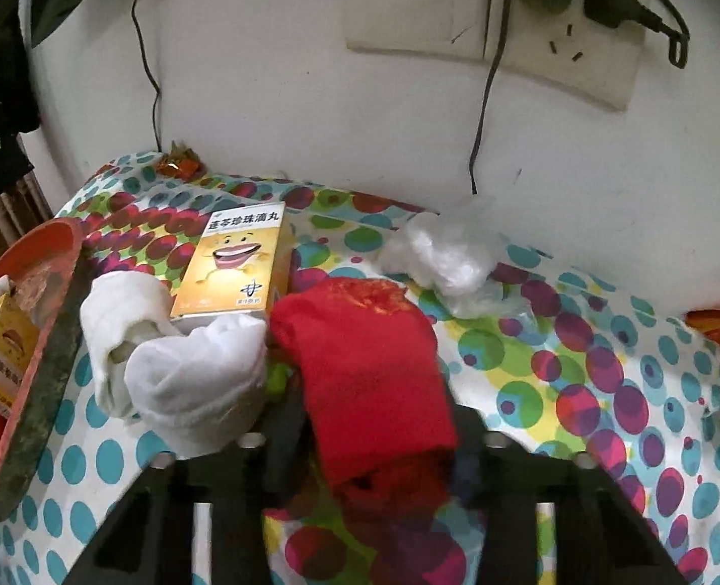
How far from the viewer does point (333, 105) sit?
0.192 meters

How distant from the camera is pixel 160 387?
8.5 cm

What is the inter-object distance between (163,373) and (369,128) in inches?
7.50

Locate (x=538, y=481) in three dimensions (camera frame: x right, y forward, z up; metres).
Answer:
(0.045, 0.058, -0.048)

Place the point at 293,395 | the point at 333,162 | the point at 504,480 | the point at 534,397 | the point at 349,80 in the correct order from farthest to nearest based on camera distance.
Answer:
the point at 333,162 → the point at 349,80 → the point at 534,397 → the point at 293,395 → the point at 504,480

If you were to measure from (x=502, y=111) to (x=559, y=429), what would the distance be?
0.172 meters

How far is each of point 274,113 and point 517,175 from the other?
0.190 meters

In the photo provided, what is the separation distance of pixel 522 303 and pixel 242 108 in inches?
10.60

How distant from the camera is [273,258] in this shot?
15.0 centimetres

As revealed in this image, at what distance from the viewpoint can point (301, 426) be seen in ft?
0.270

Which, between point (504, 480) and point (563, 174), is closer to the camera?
point (504, 480)

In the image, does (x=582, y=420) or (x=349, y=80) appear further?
(x=349, y=80)

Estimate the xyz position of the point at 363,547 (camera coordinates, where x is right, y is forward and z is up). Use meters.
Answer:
(0.000, 0.088, -0.097)

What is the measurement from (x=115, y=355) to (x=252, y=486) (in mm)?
89

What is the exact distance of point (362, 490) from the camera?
74mm

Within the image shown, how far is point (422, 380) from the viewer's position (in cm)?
8.8

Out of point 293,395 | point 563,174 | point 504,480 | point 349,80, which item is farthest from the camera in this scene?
point 349,80

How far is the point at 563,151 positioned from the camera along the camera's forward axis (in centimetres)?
13.8

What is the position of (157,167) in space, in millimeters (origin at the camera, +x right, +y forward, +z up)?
(-251, 301, 156)

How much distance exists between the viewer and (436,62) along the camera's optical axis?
13.9 centimetres

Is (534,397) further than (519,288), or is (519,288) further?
(519,288)

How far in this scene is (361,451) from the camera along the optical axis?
7.3 centimetres

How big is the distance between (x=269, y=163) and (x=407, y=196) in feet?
0.438
